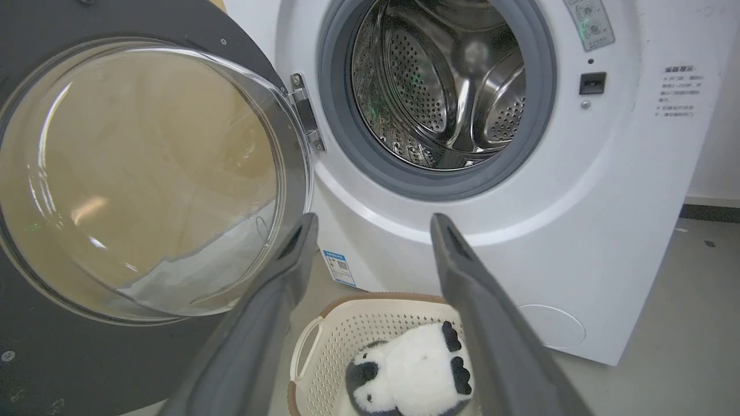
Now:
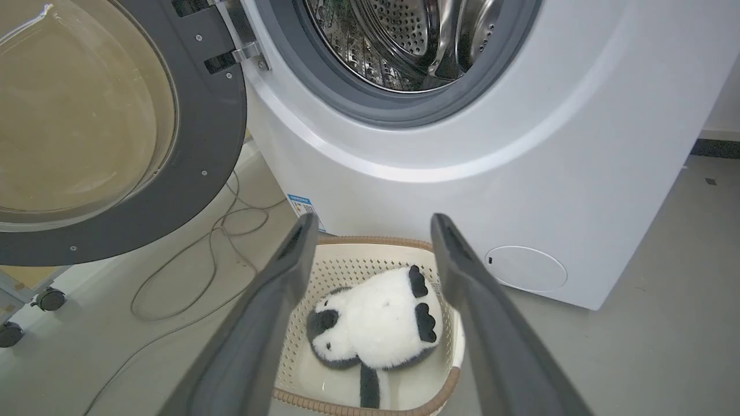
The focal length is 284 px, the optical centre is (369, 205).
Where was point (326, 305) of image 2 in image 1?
[365, 357]
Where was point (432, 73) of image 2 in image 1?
[450, 146]
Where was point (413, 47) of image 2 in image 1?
[433, 125]
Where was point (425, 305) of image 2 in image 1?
[460, 359]
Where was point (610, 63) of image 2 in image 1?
[607, 165]
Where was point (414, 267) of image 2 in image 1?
[446, 322]
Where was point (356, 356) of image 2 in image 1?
[396, 408]
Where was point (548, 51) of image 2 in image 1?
[558, 154]
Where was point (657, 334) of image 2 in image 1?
[672, 388]
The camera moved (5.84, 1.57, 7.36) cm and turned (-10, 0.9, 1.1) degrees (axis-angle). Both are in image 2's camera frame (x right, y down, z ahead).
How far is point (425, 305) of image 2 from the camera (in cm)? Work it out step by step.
Same point in image 1: (460, 359)
Lens distortion: small
Without the rotation = (460, 359) rotated by (10, -0.9, -1.1) degrees = (451, 298)
Shift in x = 451 - 425 = 26 px
Pixels from centre = 451 - 369 = 82 px
Depth = (focal length · move right - pixels from centre · move ahead) / shift = (284 · 5.84 - 82 · 7.36) / 26 = (1658.56 - 603.52) / 26 = 1055.04 / 26 = 40.6 cm
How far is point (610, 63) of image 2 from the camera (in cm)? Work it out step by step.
Same point in image 1: (607, 165)
Lens distortion: too large to triangulate
Depth by eye ≈ 22.7 cm
